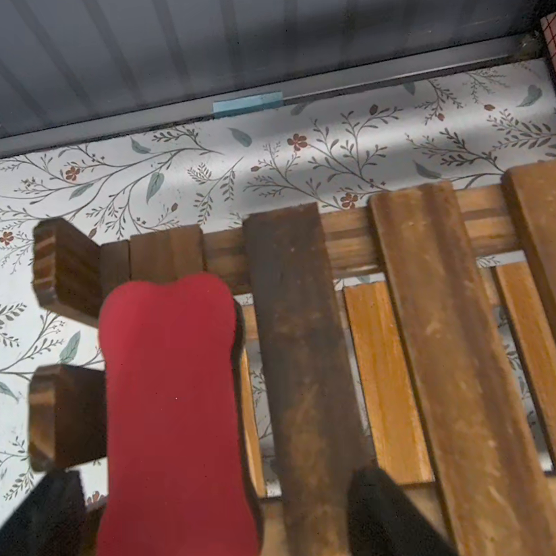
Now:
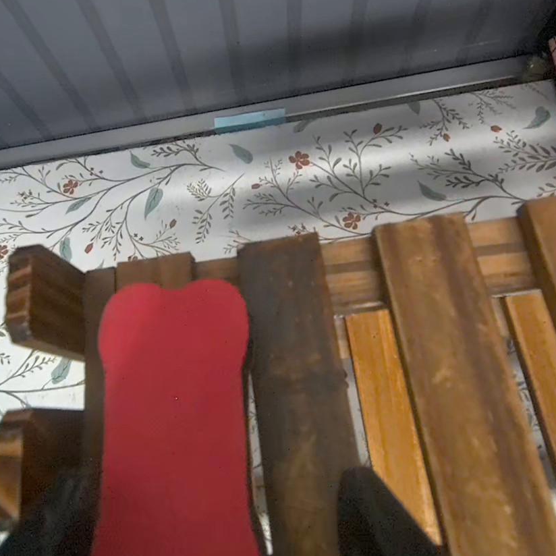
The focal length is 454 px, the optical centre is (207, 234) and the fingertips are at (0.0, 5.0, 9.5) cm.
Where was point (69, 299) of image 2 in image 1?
[88, 269]
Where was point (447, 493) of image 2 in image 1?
[437, 431]
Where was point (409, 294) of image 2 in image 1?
[401, 256]
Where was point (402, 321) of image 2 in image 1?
[395, 281]
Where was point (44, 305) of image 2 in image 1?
[67, 273]
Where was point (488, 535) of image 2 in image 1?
[474, 466]
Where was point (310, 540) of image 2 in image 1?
[315, 476]
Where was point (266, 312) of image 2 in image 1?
[270, 276]
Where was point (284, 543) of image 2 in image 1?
[291, 481]
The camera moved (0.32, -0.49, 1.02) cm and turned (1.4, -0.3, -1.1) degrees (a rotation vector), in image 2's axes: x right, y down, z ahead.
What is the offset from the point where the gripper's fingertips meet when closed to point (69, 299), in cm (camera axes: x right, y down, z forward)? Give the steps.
Same point in image 1: (88, 269)
Lens distortion: small, but non-square pixels can throw off triangulation
Depth ≈ 13.2 cm
Right of the camera = (x - centre x) × depth / focal length = (69 - 207) × 13.2 / 454 = -4.0 cm
Down from the camera = (y - centre y) × depth / focal length = (299 - 234) × 13.2 / 454 = 1.9 cm
Offset = (right, down, depth) - fingertips = (-4.0, 1.9, 13.2) - (0.0, 5.0, 9.5) = (-4.0, -3.1, 3.7) cm
Between the fingers? no
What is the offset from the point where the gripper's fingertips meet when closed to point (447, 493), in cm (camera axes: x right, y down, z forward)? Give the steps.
Same point in image 1: (437, 431)
Lens distortion: small
With the camera's turn undone = (437, 431) rotated by (-1.4, 0.3, 1.1) degrees = (439, 449)
Disparity in y = 449 - 493 = -44 px
Pixels from centre = 449 - 234 = 215 px
Depth = (focal length × move down - pixels from centre × move ahead) / disparity = (454 × (-0.49) - 215 × 1.02) / (-44) = (-222.46 - 219.3) / (-44) = -441.76 / (-44) = 10.0 cm
Right of the camera ≈ 5.3 cm
Down from the camera ≈ 5.4 cm
Offset = (right, down, depth) - fingertips = (5.3, 5.4, 10.0) - (0.0, 5.0, 9.5) = (5.3, 0.4, 0.5) cm
Between the fingers? no
